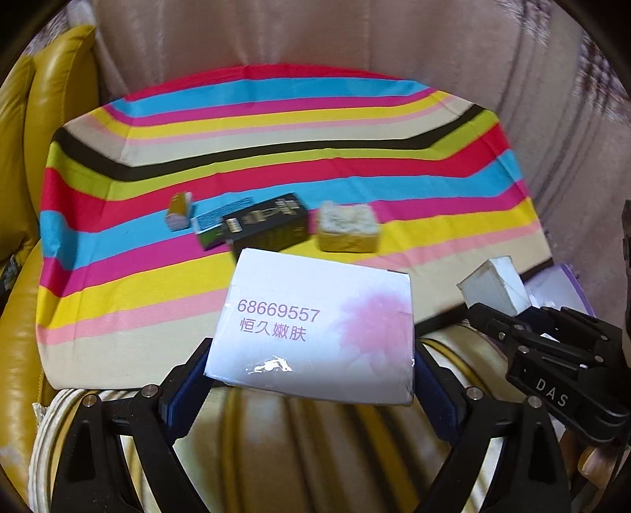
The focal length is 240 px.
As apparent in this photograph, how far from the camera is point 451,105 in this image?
42.4 centimetres

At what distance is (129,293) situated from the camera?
0.667 ft

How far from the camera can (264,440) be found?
0.116m

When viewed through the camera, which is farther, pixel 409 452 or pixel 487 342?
pixel 487 342

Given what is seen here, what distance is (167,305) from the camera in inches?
7.92

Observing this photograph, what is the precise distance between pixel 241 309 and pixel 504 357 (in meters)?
0.215

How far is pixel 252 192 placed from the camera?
12.09 inches

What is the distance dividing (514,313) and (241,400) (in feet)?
0.644

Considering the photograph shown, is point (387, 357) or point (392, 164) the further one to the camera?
point (392, 164)

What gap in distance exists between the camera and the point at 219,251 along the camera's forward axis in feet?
0.796

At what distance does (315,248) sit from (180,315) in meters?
0.150

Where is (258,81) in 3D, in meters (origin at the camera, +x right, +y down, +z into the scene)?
(-0.124, -0.450, 0.434)

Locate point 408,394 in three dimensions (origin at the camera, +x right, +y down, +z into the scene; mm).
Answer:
(40, 50, 85)

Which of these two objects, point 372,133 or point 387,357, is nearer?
point 387,357

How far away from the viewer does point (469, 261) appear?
0.259m

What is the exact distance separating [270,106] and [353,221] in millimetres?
418

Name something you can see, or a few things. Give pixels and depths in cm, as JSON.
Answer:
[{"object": "striped cushion", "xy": [316, 454], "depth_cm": 10.5}, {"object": "small gold packet", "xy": [180, 209], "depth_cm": 24.8}, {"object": "striped cloth", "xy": [276, 166], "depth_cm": 35.5}, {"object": "blue box", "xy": [219, 223], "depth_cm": 22.9}]

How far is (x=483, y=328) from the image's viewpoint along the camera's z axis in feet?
0.428
